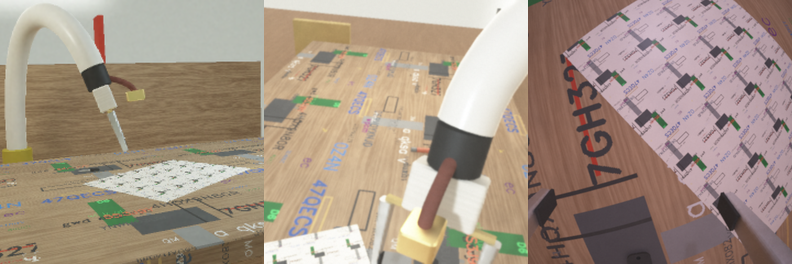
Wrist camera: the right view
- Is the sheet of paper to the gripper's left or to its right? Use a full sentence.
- To grasp the sheet of paper, the jaws have to slide right.
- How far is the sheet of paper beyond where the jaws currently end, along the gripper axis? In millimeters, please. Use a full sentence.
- For the fingertips to be even with the sheet of paper, the arm must advance 73 mm.
